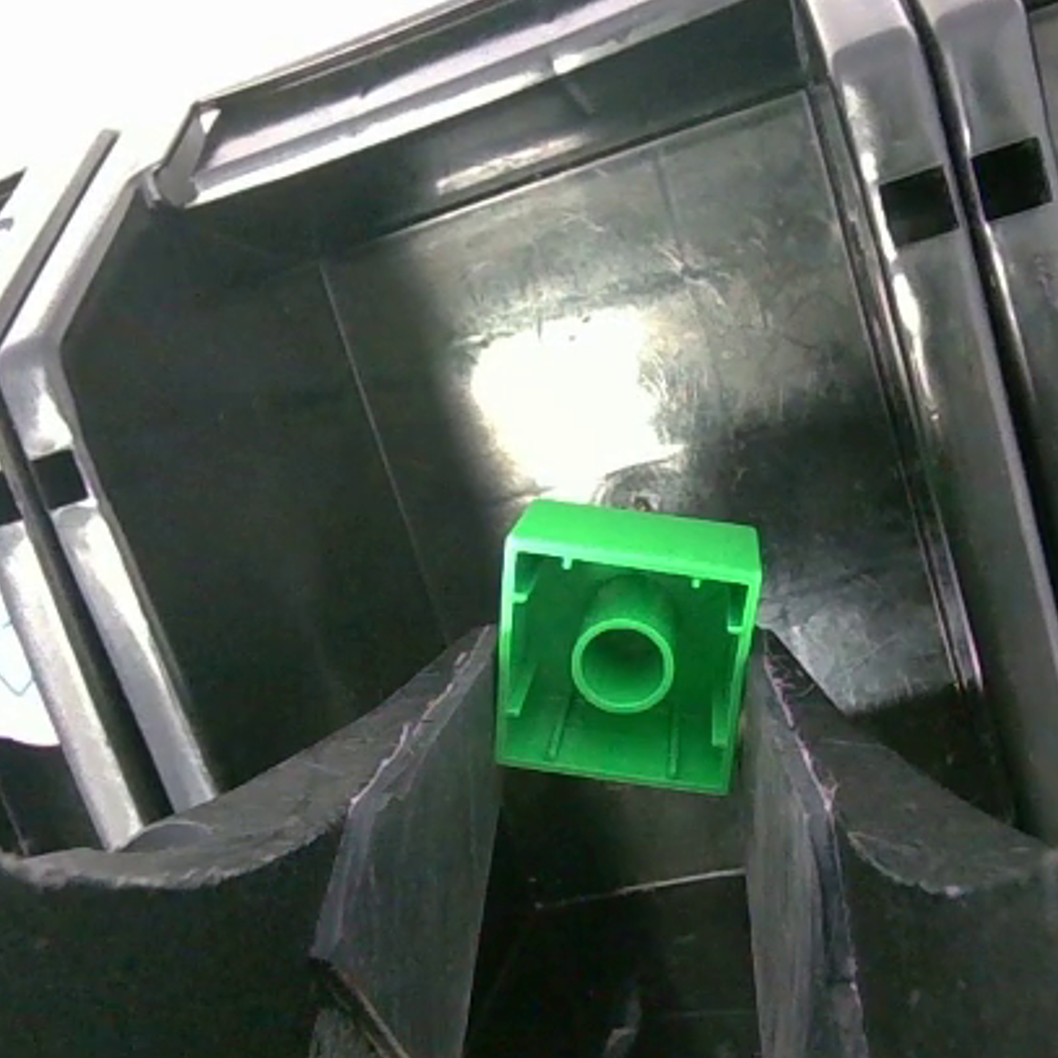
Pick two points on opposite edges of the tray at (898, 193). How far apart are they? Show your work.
True size ~ 11.8 cm
Edges: (72, 561), (991, 346)
Size in pixels = sqrt((991 - 72)**2 + (561 - 346)**2) = 944 px
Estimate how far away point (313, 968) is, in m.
0.07
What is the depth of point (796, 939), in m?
0.08
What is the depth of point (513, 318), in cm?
19.4
